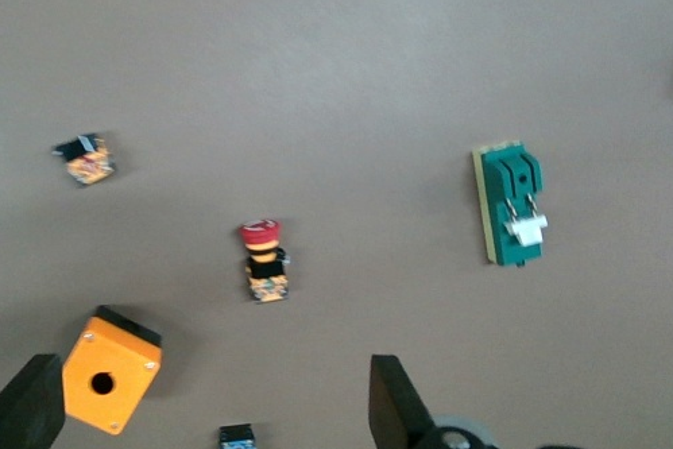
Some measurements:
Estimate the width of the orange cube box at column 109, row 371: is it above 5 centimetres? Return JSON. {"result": true}
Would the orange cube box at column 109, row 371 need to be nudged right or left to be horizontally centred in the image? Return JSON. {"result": "right"}
